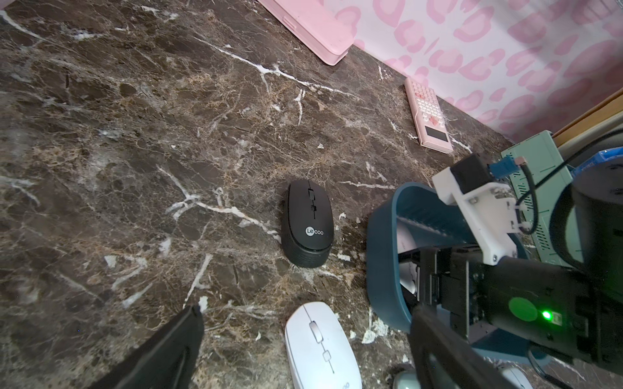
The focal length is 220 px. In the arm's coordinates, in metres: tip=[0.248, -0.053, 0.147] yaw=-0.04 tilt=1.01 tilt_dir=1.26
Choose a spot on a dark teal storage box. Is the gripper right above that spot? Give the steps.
Dark teal storage box: pixel (380, 266)
Going straight down, the gripper lands at: (248, 318)
Gap right in the image ~ 0.123 m
Gap up in the image ~ 0.045 m
Image right, in the arm's axes = (cos(yaw), sin(yaw)) = (cos(-0.04), sin(-0.04)) = (0.999, -0.040)
Image up, in the arm's axes = (-sin(yaw), cos(yaw)) = (0.040, 0.999)
Move = gap right * image right + gap up * image up = 0.123 * (0.999, -0.040) + 0.045 * (0.040, 0.999) = (0.125, 0.040) m
Target = tip + move = (0.248, -0.053) + (0.125, 0.040) = (0.373, -0.013) m
Distance to move = sqrt(0.125**2 + 0.040**2) = 0.131 m
Lined up (within 0.02 m)? 0.131 >= 0.02, so no
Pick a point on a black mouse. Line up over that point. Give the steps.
Black mouse: pixel (308, 225)
Going straight down, the gripper lands at: (248, 318)
Gap right in the image ~ 0.047 m
Gap up in the image ~ 0.081 m
Image right, in the arm's axes = (cos(yaw), sin(yaw)) = (cos(-0.04), sin(-0.04)) = (0.999, -0.040)
Image up, in the arm's axes = (-sin(yaw), cos(yaw)) = (0.040, 0.999)
Move = gap right * image right + gap up * image up = 0.047 * (0.999, -0.040) + 0.081 * (0.040, 0.999) = (0.050, 0.079) m
Target = tip + move = (0.248, -0.053) + (0.050, 0.079) = (0.298, 0.026) m
Distance to move = sqrt(0.050**2 + 0.079**2) = 0.093 m
Already lined up (within 0.02 m)? 0.093 >= 0.02, so no
